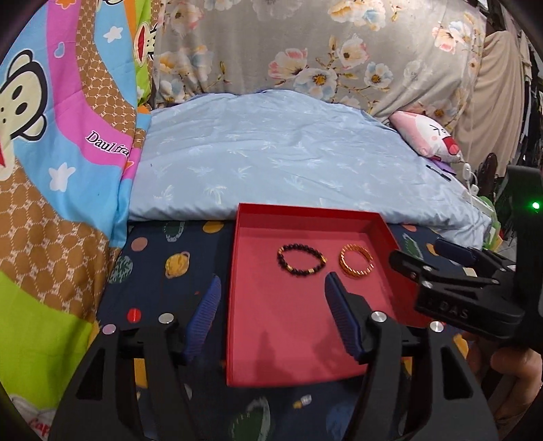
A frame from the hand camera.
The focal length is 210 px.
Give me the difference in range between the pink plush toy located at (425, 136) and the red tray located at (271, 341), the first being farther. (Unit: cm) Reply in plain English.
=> The depth gap between the red tray located at (271, 341) and the farther pink plush toy located at (425, 136) is 54.2 centimetres.
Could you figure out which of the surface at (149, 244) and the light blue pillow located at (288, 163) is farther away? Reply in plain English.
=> From the camera's viewpoint, the farther of the surface at (149, 244) and the light blue pillow located at (288, 163) is the light blue pillow located at (288, 163).
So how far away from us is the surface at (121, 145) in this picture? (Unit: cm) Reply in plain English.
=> In this image, the depth of the surface at (121, 145) is roughly 34.2 centimetres.
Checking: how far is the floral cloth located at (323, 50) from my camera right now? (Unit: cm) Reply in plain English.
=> Relative to the camera, the floral cloth located at (323, 50) sits at a depth of 71.9 centimetres.
